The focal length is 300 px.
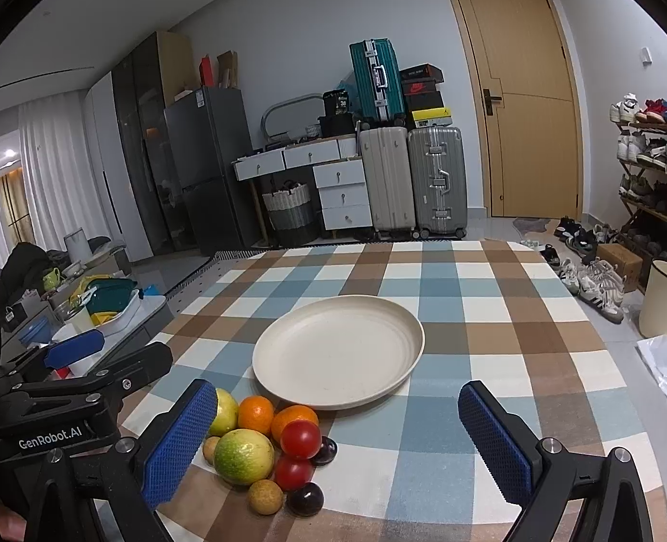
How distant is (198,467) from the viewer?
212 mm

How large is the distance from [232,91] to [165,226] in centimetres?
159.7

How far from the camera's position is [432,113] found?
5.720ft

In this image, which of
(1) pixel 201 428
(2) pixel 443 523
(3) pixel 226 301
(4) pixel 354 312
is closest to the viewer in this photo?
(1) pixel 201 428

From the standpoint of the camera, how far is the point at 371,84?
1696 millimetres

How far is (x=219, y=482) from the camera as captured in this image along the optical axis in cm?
19.7

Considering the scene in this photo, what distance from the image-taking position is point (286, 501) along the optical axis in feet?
0.571

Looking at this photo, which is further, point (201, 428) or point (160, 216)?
point (160, 216)

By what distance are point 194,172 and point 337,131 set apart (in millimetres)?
1256

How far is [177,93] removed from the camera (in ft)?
6.789

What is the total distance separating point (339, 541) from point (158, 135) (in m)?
3.231

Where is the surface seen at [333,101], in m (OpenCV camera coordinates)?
(-0.006, -1.177, 1.798)

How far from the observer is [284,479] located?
7.11 inches

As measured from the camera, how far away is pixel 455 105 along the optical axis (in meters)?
1.956

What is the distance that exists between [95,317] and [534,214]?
9.605 ft

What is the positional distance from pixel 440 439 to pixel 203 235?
2666mm

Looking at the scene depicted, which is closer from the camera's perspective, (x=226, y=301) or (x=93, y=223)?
(x=226, y=301)

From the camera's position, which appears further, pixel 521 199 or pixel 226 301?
pixel 521 199

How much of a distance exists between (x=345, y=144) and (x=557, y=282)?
172.5 centimetres

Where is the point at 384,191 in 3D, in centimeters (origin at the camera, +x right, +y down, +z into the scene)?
(33.7, -53.7, 192.1)

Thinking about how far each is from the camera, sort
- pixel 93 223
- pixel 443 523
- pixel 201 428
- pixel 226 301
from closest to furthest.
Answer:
pixel 201 428 < pixel 443 523 < pixel 226 301 < pixel 93 223

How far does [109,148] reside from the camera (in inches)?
95.58

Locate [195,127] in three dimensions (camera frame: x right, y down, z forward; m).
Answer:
(-1.116, -1.203, 2.015)
